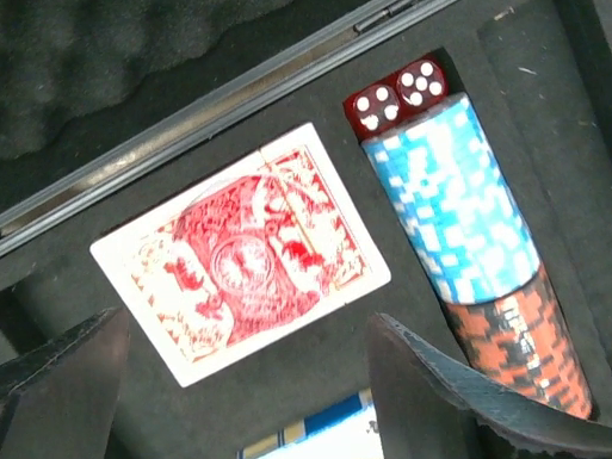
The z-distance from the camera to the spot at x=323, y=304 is 7.6 inches.
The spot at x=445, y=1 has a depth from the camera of 6.9 inches.
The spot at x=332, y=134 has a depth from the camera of 7.2 inches.
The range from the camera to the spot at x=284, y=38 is 6.8 inches.
